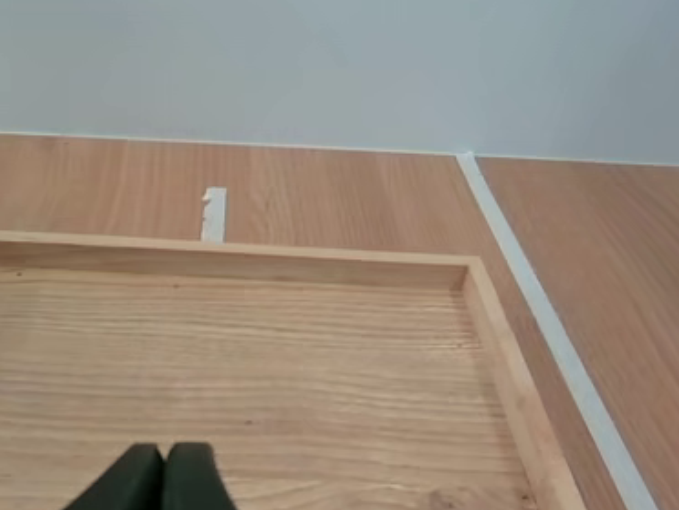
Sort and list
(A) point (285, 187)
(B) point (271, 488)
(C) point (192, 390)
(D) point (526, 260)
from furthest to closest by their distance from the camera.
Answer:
(A) point (285, 187) → (D) point (526, 260) → (C) point (192, 390) → (B) point (271, 488)

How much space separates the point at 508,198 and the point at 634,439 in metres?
0.188

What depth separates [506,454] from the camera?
0.892ft

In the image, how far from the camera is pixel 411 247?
39.1cm

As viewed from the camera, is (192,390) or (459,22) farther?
(459,22)

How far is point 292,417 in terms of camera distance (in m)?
0.271

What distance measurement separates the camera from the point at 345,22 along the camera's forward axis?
427 millimetres

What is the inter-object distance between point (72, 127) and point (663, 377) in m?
0.366

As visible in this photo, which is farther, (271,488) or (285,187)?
(285,187)

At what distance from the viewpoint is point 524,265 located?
391mm

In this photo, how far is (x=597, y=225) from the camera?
435 millimetres

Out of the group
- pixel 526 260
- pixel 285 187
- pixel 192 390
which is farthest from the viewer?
pixel 285 187

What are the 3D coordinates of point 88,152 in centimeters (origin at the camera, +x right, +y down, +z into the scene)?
(-15.9, -6.5, 43.6)

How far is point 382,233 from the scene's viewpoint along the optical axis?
400 mm

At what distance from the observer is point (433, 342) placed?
318 millimetres

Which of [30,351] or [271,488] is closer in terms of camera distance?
[271,488]

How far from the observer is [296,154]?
0.465 metres

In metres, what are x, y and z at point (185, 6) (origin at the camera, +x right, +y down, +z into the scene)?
(-0.090, -0.145, 0.410)

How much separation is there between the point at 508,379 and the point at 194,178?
0.746ft

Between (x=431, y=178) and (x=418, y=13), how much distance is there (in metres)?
0.099

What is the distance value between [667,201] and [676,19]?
10.8cm

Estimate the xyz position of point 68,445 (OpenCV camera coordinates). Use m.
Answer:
(-0.098, 0.069, 0.244)

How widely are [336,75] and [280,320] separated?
0.194 m
